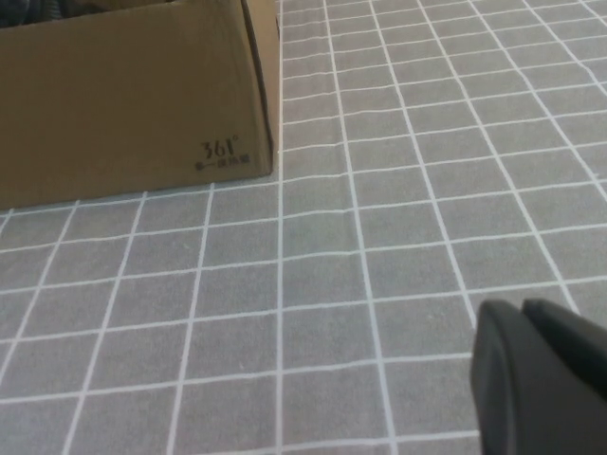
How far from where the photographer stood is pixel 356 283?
1.023 feet

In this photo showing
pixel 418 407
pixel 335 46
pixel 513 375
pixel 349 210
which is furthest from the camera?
pixel 335 46

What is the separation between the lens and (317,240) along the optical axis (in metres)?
0.343

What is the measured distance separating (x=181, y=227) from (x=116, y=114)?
82mm

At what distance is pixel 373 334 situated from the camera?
11.22 inches

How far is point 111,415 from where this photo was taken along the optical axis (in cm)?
26.8

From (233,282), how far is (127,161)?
0.125 m

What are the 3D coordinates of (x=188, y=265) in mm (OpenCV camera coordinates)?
(-64, 19, 340)

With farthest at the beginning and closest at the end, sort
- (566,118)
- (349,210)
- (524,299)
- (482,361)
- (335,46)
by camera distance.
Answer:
(335,46), (566,118), (349,210), (524,299), (482,361)

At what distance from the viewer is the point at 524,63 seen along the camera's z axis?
0.476 m

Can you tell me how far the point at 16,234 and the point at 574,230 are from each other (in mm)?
348

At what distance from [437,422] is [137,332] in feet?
0.522

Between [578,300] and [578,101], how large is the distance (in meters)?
0.200

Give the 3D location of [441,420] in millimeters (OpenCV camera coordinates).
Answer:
(62, 80, 246)

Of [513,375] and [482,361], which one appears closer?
[513,375]

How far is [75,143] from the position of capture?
1.227 feet

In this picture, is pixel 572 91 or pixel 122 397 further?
pixel 572 91

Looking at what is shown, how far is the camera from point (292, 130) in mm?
443

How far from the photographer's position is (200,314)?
1.016ft

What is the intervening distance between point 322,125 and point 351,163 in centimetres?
5.9

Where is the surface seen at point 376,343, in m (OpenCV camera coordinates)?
(0.039, 0.054, 0.280)

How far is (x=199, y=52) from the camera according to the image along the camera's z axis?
13.20 inches

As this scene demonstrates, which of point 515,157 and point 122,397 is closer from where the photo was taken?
point 122,397
